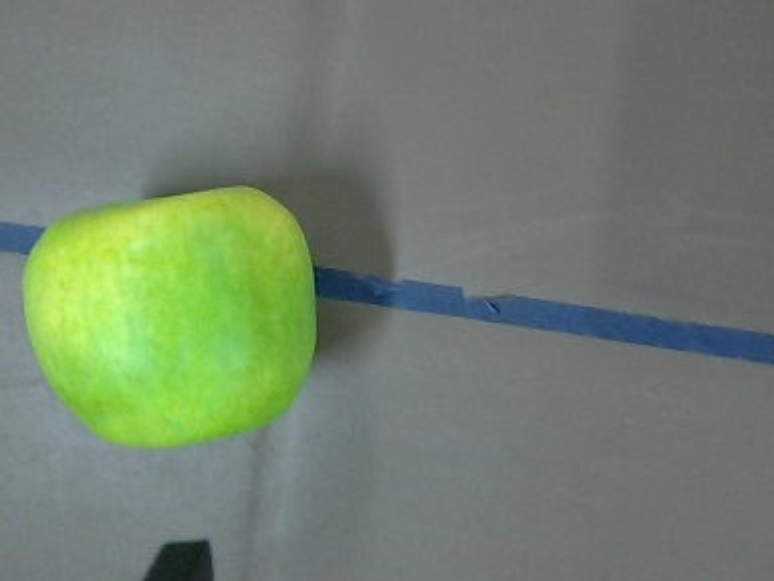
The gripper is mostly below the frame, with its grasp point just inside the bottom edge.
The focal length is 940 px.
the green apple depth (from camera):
10.2 inches
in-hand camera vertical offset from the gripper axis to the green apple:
0.9 inches up
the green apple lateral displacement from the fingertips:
3.2 inches to the left
